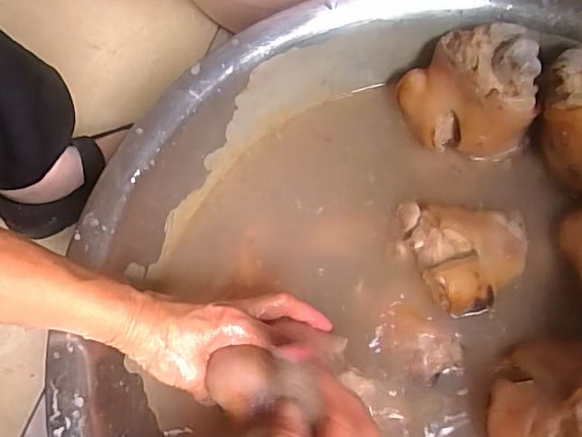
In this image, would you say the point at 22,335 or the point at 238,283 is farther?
the point at 22,335

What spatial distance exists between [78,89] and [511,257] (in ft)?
1.648

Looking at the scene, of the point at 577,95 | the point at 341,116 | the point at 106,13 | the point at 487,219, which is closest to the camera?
the point at 577,95

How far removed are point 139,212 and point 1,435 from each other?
271 millimetres

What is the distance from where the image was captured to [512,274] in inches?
16.10

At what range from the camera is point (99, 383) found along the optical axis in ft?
1.141

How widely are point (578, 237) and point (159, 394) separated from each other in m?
0.349

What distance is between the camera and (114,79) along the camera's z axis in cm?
60.4

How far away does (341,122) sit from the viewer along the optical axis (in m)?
0.466

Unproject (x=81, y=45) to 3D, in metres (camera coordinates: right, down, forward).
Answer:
(-0.253, -0.209, 0.620)

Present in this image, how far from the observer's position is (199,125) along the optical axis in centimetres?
41.3

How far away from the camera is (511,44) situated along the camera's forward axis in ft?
1.261

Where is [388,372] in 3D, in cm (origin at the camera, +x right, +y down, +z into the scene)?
(7.4, 11.7, 38.9)

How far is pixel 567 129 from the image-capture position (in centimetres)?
37.4

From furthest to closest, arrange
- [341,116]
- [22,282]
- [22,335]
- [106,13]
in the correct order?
[106,13]
[22,335]
[341,116]
[22,282]

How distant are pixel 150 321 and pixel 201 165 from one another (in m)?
0.155

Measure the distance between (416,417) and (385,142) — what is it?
0.231 meters

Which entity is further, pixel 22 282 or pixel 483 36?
pixel 483 36

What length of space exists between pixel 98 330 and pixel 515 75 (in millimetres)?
339

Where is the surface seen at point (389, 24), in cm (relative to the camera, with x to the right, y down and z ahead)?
(8.2, -16.1, 42.7)

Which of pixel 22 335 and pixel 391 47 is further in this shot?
pixel 22 335

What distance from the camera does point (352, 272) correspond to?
0.423 meters

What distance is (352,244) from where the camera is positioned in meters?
0.431
